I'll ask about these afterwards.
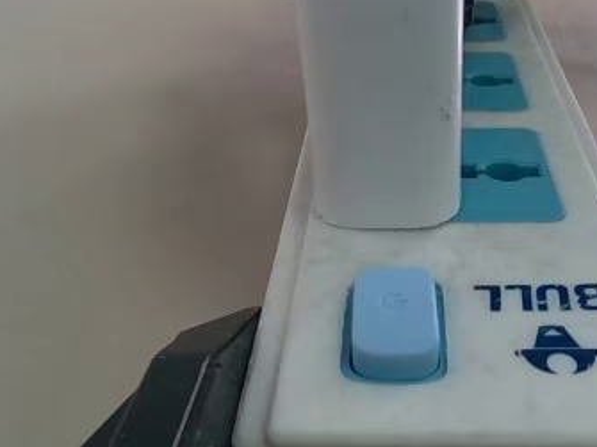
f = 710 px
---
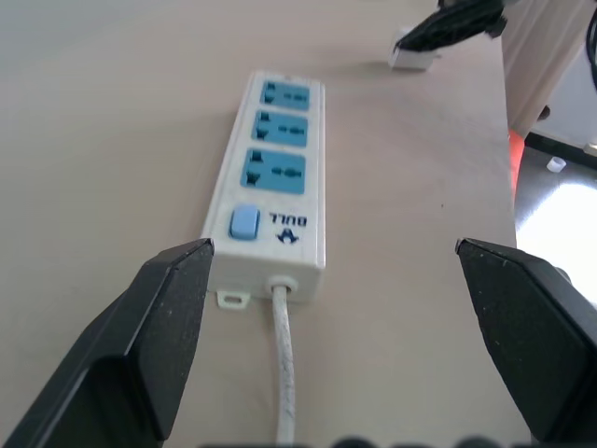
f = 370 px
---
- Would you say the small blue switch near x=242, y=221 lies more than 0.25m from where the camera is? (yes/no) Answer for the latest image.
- No.
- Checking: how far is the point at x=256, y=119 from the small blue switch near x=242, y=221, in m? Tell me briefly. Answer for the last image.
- Approximately 0.084m.
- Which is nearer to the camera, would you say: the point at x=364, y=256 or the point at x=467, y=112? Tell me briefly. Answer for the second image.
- Looks like the point at x=364, y=256.
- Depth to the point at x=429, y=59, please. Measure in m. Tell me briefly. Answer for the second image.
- It's 0.373m away.
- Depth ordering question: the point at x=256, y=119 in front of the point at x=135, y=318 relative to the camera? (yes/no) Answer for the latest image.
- No.
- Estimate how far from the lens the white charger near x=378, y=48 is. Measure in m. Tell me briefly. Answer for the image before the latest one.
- Close to 0.094m.
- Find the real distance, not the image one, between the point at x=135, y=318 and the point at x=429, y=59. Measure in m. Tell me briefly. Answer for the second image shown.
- About 0.396m apart.
